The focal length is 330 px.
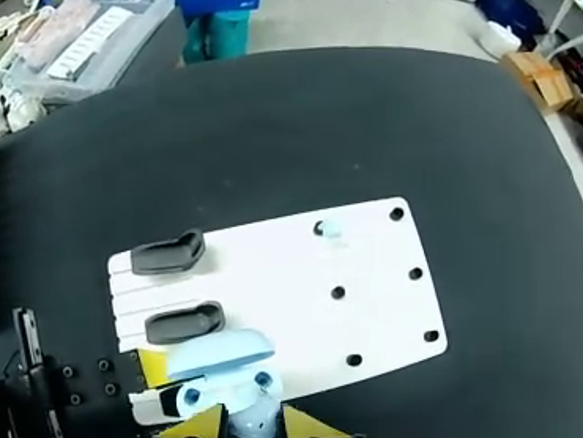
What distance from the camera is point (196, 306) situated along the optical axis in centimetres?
24.4

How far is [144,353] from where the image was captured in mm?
132

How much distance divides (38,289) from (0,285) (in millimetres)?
62

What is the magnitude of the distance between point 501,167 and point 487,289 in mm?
175

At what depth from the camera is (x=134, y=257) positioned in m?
0.254

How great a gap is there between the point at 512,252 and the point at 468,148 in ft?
0.461

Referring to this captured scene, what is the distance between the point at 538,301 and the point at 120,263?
47.1 centimetres

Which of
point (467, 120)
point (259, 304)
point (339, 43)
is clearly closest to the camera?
point (259, 304)

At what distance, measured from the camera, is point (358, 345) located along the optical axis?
10.68 inches

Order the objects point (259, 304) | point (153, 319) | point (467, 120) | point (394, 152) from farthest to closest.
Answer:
point (467, 120)
point (394, 152)
point (259, 304)
point (153, 319)

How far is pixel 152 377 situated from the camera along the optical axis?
12.8 cm

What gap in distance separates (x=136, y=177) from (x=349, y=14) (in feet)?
6.158

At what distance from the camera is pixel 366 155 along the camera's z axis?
0.357m

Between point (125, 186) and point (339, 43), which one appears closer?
point (125, 186)

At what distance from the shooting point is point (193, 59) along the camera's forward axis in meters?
1.270

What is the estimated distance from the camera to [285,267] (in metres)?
0.291

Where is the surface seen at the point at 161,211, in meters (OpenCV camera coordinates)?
(-0.126, -0.010, 0.309)

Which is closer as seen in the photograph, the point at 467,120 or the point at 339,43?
the point at 467,120

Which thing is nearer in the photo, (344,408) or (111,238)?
(344,408)

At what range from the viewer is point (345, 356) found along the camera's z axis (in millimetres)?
267

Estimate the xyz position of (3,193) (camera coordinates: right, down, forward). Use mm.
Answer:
(-355, -54, 304)

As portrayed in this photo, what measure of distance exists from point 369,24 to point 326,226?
1.861 metres

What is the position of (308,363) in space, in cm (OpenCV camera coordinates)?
(1.6, 12.1, 26.2)
